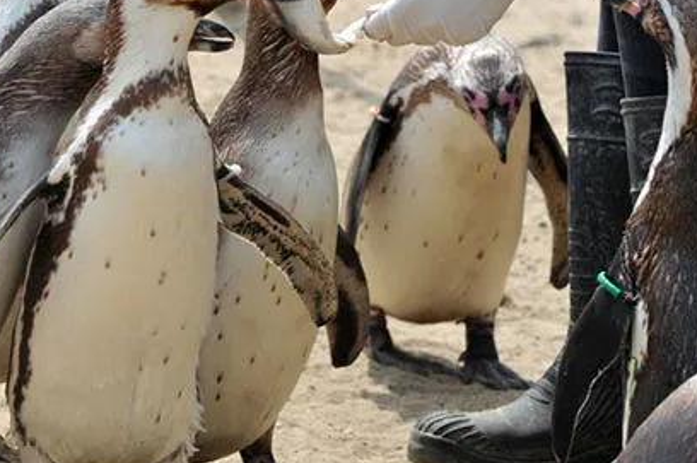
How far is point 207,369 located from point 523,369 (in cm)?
179

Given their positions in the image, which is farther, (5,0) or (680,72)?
(5,0)

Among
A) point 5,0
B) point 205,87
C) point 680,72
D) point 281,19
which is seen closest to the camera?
point 680,72

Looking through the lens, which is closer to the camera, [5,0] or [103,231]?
[103,231]

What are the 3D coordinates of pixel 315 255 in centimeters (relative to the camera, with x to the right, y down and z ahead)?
(-6, 5, 387)

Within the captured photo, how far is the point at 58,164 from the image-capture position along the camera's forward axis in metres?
3.52

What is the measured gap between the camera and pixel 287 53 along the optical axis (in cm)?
416

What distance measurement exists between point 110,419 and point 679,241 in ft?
3.49

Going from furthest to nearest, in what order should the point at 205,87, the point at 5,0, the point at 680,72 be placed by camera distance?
the point at 205,87 → the point at 5,0 → the point at 680,72

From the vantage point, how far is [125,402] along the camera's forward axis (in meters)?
3.59

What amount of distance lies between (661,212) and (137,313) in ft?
3.06

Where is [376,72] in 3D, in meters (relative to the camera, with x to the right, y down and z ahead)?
(0.13, -0.72, 8.98)

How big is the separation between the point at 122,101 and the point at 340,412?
1.71 m

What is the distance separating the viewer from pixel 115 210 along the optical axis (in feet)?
11.4

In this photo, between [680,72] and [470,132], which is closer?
[680,72]

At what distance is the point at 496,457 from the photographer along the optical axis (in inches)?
169

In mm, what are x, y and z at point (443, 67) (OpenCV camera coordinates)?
(260, -451, 5491)

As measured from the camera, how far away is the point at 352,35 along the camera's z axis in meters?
3.94

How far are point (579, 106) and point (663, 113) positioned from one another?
0.46m

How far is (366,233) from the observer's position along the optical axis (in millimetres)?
5631

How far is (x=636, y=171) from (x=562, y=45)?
5.89m

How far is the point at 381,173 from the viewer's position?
556cm

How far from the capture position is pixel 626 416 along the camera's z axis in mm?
3440
